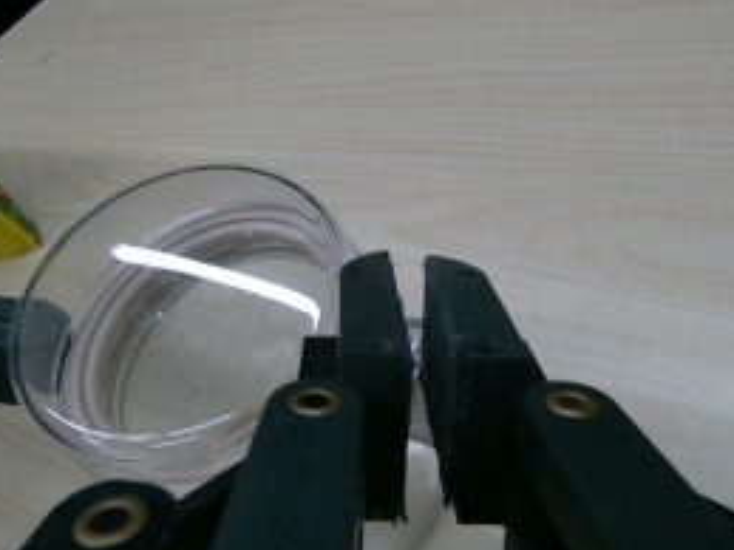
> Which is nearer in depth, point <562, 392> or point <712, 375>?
Point <562, 392>
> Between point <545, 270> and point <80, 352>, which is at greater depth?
Point <545, 270>
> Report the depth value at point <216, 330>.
About 14.2 centimetres
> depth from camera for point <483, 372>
About 7.6 centimetres
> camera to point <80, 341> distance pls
About 14.6 centimetres
